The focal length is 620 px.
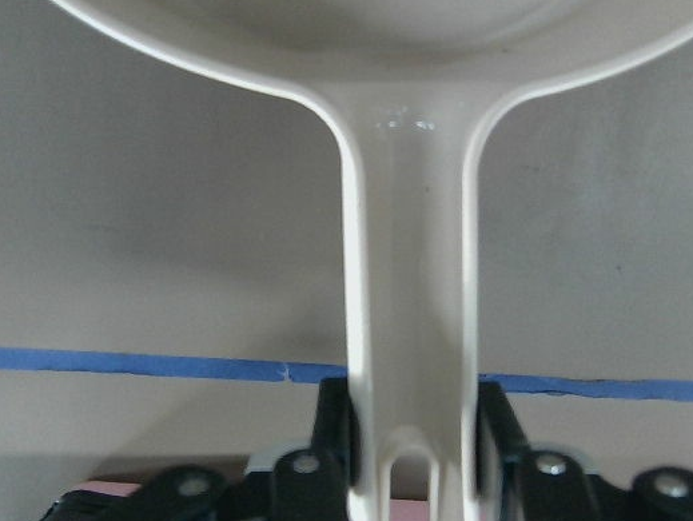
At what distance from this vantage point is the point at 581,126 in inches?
9.57

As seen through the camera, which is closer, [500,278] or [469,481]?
[469,481]

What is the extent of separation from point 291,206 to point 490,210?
0.08 meters

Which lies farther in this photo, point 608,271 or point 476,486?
point 608,271

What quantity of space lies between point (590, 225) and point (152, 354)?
0.19 m

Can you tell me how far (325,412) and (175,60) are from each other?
0.08 m

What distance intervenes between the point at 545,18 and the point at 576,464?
0.401ft

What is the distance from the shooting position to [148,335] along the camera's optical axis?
25.3 cm

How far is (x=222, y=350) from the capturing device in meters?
0.26

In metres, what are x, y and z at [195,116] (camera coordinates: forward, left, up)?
(0.234, 0.056, 0.053)

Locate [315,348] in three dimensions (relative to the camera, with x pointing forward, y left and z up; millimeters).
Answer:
(257, 13, -37)

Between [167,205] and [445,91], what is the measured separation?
5.55 inches

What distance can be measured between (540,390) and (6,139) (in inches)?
9.26

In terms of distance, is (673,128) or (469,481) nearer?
(469,481)

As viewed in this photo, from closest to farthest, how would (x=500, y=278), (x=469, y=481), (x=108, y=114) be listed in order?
(x=469, y=481), (x=108, y=114), (x=500, y=278)

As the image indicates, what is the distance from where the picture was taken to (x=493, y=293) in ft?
0.84

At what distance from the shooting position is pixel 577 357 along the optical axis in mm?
262

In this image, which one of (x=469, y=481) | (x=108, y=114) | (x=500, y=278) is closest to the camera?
(x=469, y=481)

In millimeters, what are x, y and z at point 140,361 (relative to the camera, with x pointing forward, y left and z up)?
(255, 85, -42)

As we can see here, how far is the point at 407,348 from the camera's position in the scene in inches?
5.52

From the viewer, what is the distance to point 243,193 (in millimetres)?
242

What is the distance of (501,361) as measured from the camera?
261 mm

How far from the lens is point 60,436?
261 millimetres
